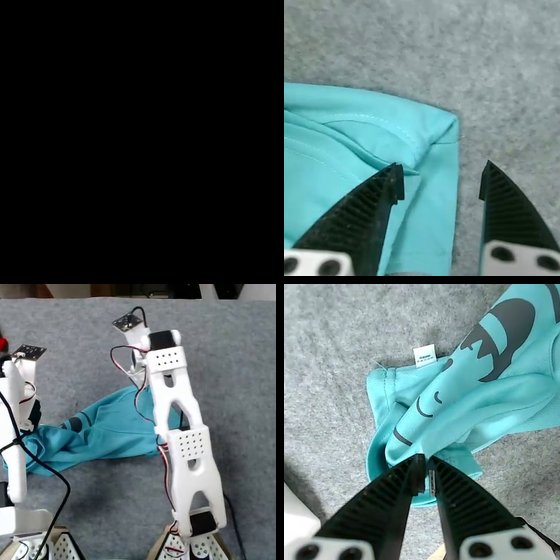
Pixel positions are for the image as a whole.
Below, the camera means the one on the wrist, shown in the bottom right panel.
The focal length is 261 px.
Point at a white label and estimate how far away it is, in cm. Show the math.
Position in the image: (424, 355)
Edge pixels: (414, 358), (435, 353)
Size in pixels = sqrt((435 - 414)^2 + (358 - 353)^2) = 22 px
Physical size: about 1.5 cm
Distance from the camera = focal length * physical size / size in pixels = 261 * 1.5 / 22 = 17.8 cm
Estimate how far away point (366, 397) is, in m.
0.195
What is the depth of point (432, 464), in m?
0.127
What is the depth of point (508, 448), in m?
0.217
